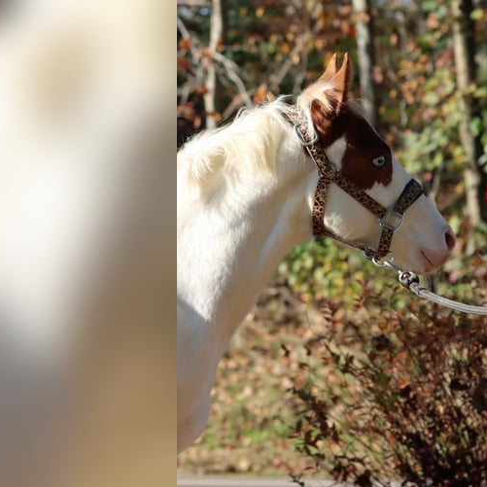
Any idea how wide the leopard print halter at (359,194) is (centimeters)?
Maybe 24.1 cm.

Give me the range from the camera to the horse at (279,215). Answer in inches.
113.0 in.

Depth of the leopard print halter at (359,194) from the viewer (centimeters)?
Somewhere near 298.2 cm.

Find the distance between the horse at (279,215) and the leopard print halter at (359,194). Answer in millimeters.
Close to 205 mm.

